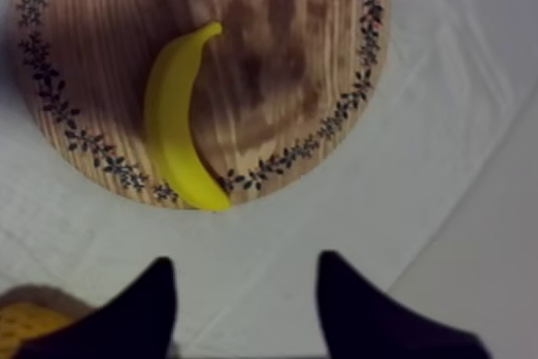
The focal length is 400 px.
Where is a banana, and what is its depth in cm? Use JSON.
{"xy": [175, 117], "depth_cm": 26.3}
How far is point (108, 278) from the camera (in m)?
0.341
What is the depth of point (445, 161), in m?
0.432
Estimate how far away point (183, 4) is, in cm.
26.4
